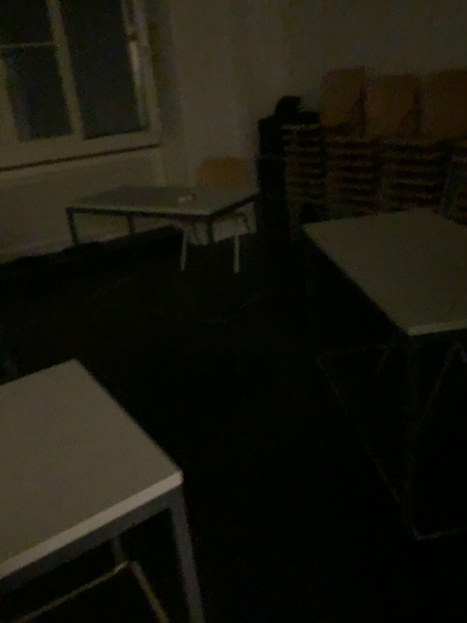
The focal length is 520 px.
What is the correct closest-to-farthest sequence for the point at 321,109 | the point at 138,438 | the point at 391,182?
the point at 138,438 → the point at 391,182 → the point at 321,109

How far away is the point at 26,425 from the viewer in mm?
1153

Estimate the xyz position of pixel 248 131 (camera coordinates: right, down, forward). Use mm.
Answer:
(147, -1621, 4910)

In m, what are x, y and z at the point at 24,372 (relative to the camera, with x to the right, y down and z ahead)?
(-1.19, 0.39, 3.00)

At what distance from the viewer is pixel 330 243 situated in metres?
2.17

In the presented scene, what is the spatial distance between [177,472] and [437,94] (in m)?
3.44

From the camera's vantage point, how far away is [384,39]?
12.8 ft

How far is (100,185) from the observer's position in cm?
471

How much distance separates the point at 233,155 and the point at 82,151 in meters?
1.34

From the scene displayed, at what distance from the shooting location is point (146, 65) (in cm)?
459

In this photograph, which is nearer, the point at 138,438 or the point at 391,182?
the point at 138,438

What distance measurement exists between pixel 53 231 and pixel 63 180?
1.48 feet

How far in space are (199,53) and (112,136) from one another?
1042 mm

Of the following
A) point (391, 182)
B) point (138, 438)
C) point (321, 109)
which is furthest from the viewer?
point (321, 109)

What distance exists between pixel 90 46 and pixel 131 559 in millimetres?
4227

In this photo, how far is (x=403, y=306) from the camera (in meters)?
1.55

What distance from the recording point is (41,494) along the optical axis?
951 millimetres

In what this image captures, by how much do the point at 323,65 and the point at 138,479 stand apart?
437cm

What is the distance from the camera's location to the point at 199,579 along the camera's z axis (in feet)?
5.23

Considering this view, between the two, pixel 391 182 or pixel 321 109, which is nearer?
pixel 391 182

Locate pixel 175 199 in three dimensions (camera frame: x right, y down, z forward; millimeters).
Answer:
(-379, -695, 3471)

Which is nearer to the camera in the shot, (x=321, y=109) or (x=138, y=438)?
(x=138, y=438)

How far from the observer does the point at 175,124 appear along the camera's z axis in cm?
467
